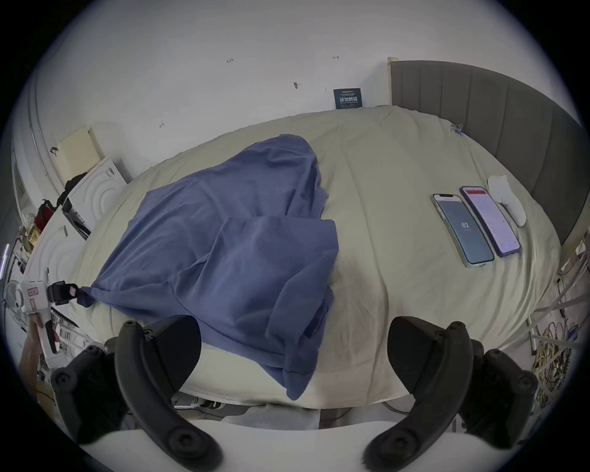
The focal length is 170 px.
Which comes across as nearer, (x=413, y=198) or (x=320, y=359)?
(x=320, y=359)

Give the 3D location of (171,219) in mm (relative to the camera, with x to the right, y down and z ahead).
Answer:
(-293, -39, 345)

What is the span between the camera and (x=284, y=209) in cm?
26.9

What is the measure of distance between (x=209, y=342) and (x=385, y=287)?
0.22m

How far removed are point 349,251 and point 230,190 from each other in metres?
0.28

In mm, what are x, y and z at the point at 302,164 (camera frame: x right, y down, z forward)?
(14, -140, 324)

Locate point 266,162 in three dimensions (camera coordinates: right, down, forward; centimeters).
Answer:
(-6.5, -16.5, 36.3)

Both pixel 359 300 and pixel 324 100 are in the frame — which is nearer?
pixel 359 300

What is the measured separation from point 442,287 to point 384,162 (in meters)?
0.28

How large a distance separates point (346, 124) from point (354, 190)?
0.40 m

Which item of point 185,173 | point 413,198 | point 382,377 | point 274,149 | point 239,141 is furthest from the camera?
point 239,141

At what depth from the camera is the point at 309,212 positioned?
26.0 centimetres

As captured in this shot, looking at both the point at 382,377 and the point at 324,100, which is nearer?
the point at 382,377

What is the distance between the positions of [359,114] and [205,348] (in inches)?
35.63

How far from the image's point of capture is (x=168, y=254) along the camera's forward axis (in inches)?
10.59

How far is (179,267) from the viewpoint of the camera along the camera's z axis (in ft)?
0.80

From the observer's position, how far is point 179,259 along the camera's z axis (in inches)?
10.04

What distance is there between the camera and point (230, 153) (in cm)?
54.3

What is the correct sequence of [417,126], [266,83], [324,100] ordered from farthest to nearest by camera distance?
[324,100]
[266,83]
[417,126]

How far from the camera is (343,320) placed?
0.16 meters

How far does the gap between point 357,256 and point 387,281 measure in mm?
47

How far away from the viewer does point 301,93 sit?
831 mm

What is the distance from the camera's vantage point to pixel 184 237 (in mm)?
290
